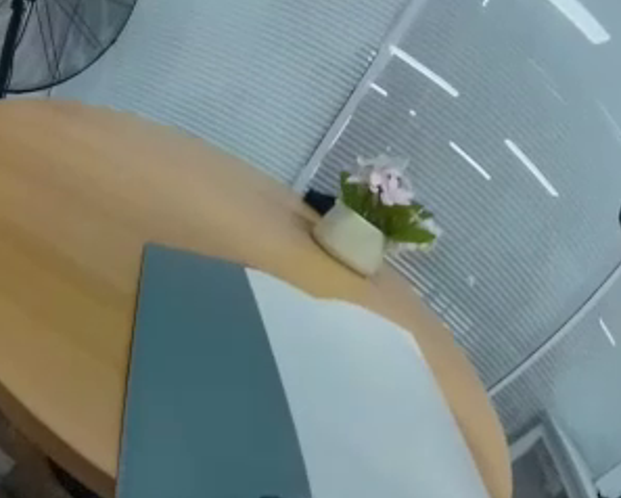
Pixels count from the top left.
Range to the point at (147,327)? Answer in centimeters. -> 13.4 cm.
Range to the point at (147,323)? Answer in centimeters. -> 13.6 cm.
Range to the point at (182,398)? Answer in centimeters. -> 10.9 cm.
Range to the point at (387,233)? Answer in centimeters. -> 55.4 cm.
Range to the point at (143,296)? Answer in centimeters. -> 15.2 cm.
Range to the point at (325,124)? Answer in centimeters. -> 108.6 cm.
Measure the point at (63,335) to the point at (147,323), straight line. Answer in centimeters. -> 4.3 cm.
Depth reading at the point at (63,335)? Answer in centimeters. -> 10.0 cm.
